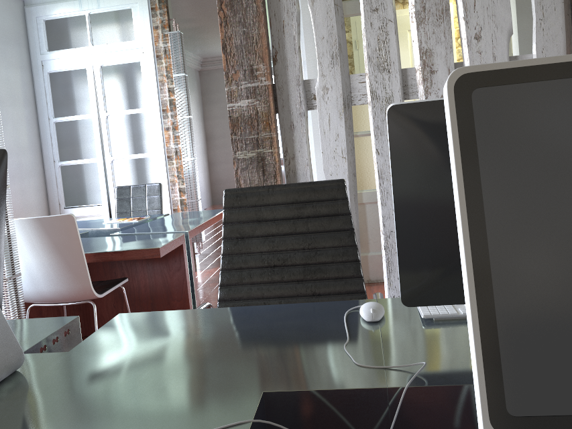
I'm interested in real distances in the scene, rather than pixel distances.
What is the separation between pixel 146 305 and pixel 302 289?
6.91 ft

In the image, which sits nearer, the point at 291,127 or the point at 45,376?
the point at 45,376

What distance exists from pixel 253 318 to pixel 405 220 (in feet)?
1.69

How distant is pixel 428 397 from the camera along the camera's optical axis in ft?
3.37

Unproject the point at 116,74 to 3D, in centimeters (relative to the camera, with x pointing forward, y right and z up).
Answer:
(594, -173, 143)

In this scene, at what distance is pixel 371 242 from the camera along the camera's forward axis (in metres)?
4.67

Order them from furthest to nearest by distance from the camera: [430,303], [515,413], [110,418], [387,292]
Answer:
1. [387,292]
2. [430,303]
3. [110,418]
4. [515,413]

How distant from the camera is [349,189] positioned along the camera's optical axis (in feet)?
7.53

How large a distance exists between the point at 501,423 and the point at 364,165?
4.12 meters

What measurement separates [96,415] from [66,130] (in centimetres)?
556

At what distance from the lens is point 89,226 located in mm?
4546

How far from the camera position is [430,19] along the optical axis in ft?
7.13

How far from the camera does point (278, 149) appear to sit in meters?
2.29

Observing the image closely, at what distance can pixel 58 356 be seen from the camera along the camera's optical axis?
1345 mm

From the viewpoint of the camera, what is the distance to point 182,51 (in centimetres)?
548

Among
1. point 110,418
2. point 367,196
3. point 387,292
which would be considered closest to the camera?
point 110,418

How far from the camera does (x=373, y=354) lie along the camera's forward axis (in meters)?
1.19

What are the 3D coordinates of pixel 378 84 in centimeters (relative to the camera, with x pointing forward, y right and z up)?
(223, 35, 49)

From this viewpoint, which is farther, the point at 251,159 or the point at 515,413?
the point at 251,159

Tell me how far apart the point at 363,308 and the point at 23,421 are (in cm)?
76

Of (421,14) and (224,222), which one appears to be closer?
(224,222)

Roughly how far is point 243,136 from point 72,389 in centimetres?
132

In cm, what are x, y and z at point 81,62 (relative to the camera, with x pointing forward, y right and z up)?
(561, -197, 146)
